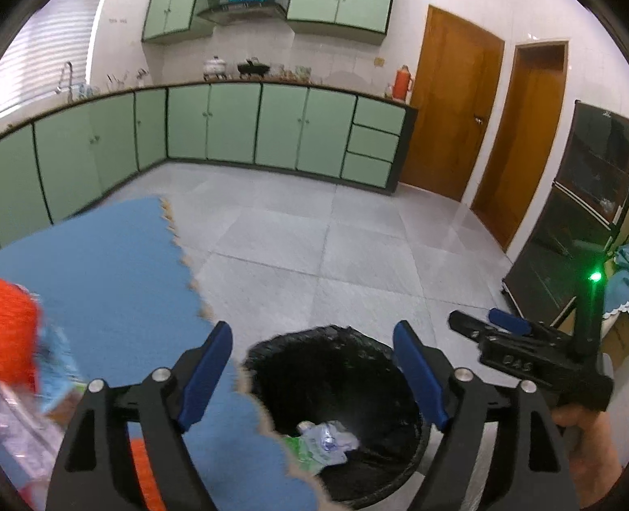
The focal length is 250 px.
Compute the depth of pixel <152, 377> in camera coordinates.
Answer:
That's 0.07 m.
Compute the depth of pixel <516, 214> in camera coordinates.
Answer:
That's 1.67 m.
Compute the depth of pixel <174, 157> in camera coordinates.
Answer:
That's 1.99 m.
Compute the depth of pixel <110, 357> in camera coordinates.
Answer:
That's 0.14 m.
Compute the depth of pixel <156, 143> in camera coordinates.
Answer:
That's 1.76 m.
